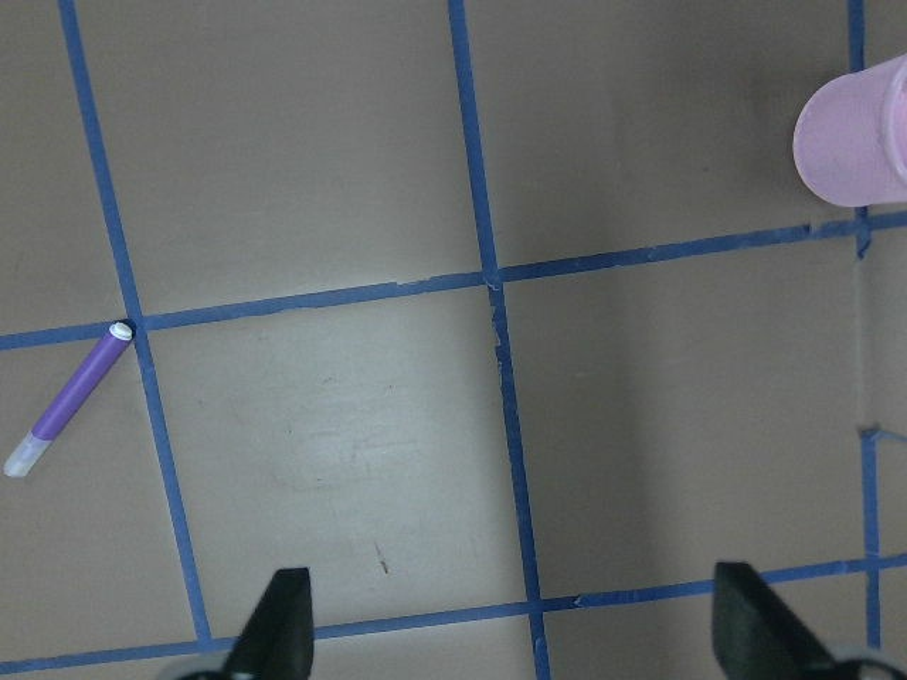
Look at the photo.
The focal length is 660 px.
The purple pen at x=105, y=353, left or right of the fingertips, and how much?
left: 245 mm

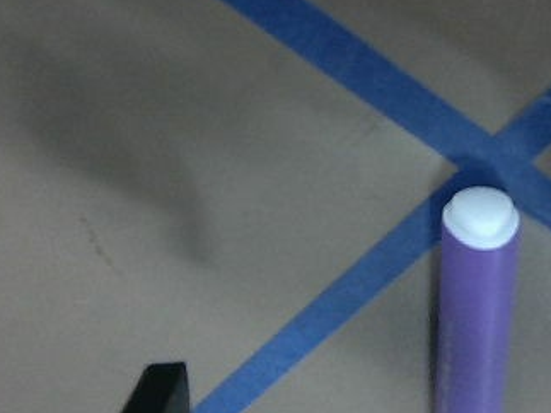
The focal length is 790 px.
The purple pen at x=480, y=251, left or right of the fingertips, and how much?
right: 10 mm

